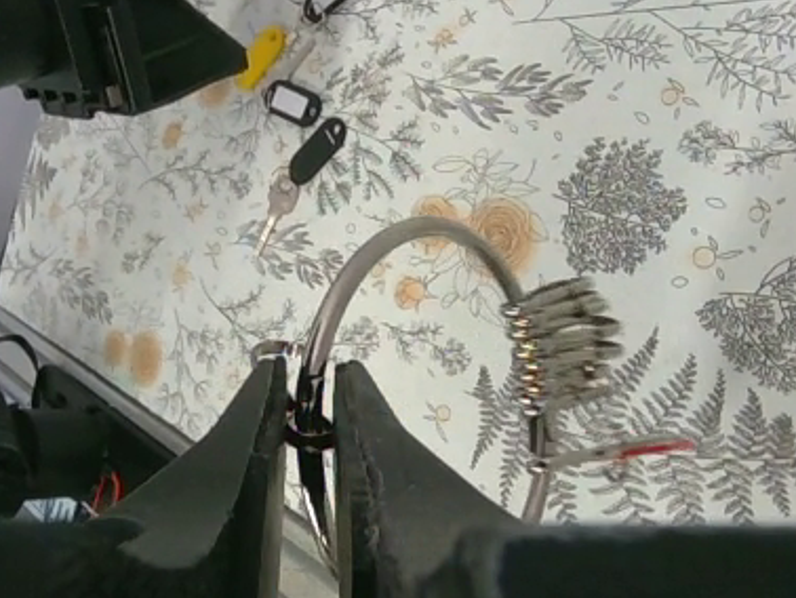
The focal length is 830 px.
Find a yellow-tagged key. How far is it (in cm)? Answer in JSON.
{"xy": [264, 49], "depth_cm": 53.4}
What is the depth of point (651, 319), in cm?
34.4
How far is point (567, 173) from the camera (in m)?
0.379
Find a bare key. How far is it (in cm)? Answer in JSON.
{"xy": [283, 192], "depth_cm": 50.7}
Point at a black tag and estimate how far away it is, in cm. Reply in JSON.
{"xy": [321, 148], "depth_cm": 48.8}
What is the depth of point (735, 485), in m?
0.313
